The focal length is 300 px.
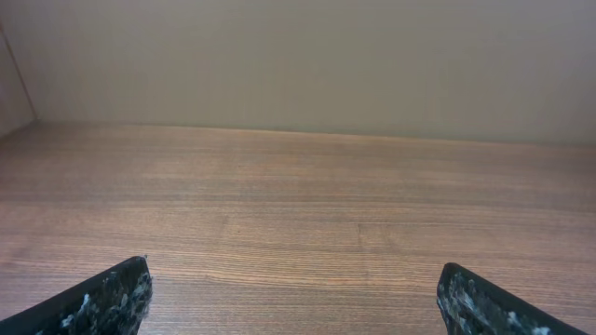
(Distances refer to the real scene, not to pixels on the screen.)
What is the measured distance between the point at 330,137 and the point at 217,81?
0.249 m

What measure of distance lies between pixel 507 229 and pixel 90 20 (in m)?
0.752

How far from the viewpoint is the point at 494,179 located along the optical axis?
1.623 feet

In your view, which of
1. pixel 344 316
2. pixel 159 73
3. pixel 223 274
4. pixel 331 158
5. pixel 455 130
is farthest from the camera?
pixel 455 130

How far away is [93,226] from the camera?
0.356 meters

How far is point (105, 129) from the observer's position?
1.969 ft

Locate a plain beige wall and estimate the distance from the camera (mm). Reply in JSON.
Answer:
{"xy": [298, 56], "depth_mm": 567}

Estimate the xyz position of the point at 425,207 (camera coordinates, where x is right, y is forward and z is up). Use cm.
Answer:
(17.6, 41.9, -5.4)

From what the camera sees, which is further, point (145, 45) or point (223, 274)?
point (145, 45)

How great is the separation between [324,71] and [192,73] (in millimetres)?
257

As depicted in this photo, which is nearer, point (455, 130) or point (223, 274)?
point (223, 274)

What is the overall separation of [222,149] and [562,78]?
660mm

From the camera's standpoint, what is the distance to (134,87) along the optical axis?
0.602m

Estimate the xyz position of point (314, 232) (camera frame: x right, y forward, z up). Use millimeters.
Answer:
(19, 365, -77)

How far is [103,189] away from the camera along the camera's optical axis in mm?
423

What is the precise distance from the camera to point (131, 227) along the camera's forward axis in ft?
1.173

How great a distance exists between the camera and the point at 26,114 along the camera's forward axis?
1.984 feet

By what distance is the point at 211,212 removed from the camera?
38.8 cm
